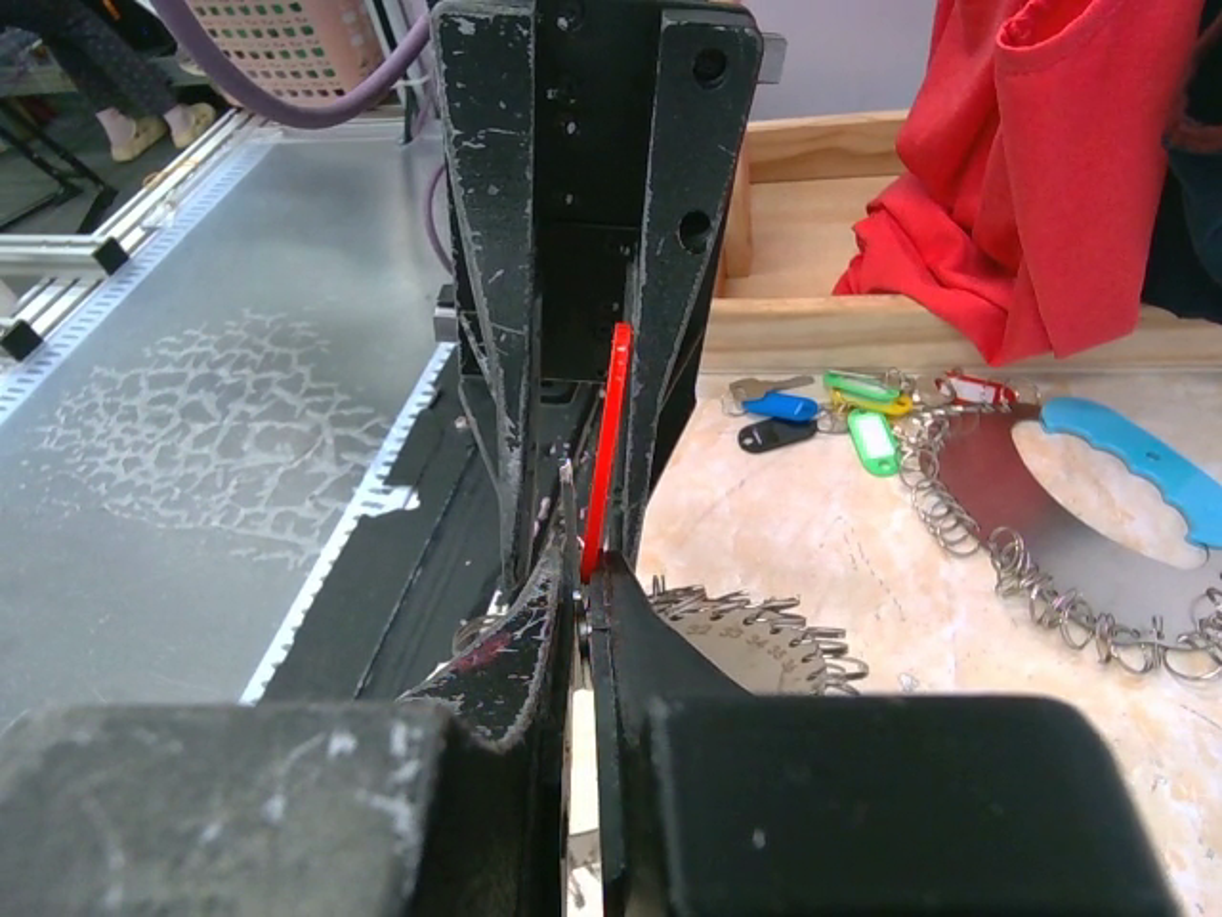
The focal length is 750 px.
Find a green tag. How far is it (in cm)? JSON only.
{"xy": [875, 447], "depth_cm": 43.0}
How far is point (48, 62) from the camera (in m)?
2.66
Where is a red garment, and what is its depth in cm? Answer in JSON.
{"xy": [1041, 151], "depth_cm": 31.4}
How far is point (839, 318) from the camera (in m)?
0.45
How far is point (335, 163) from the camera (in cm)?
77.6
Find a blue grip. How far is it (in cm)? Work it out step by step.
Location: (778, 405)
Edges: (752, 399), (815, 414)
Apparent size = √((815 − 752)² + (414 − 399)²) = 65 px
Actual size ≈ 4.0 cm
Depth = focal length × actual size / apparent size = 750 × 4.0 / 65 = 46.2 cm
